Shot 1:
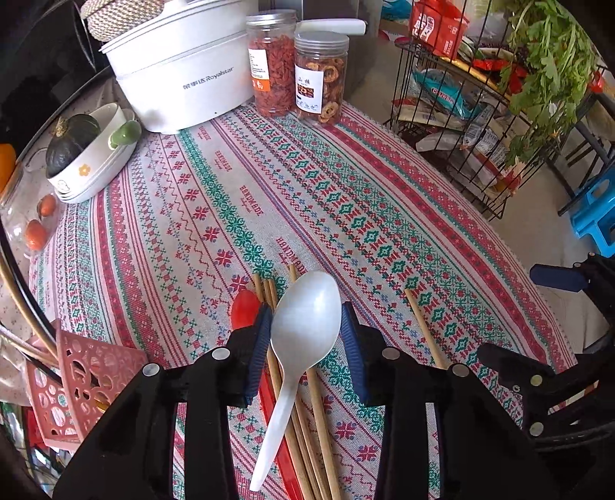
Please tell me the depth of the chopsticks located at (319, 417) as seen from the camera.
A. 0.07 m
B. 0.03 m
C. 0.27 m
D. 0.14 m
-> D.
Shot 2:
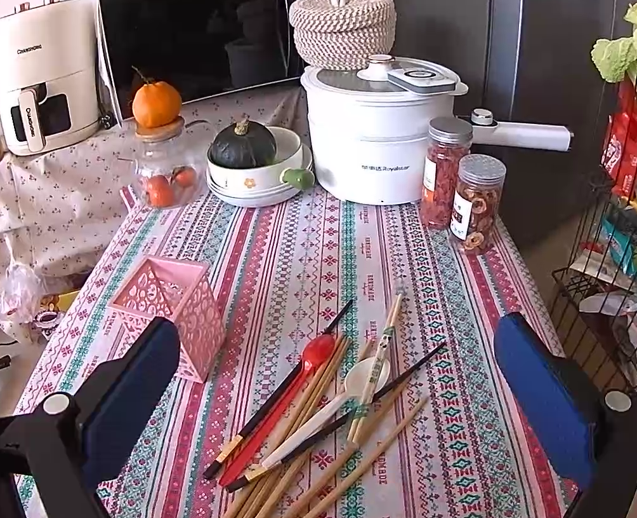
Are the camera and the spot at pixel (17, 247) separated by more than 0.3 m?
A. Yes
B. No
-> A.
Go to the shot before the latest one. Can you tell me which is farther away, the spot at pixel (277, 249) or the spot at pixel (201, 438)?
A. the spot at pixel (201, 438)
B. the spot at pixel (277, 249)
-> B.
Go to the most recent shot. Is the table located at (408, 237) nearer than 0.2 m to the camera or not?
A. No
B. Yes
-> A.
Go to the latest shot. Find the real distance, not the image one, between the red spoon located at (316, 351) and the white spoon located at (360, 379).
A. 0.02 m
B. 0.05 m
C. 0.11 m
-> B.
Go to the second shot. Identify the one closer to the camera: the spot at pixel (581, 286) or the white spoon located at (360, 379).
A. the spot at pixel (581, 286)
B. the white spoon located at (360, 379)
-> B.
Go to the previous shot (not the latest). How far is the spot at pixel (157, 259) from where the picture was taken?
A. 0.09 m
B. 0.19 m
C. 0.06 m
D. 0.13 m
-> B.
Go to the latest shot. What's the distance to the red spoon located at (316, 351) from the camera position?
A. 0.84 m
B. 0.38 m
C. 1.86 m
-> B.
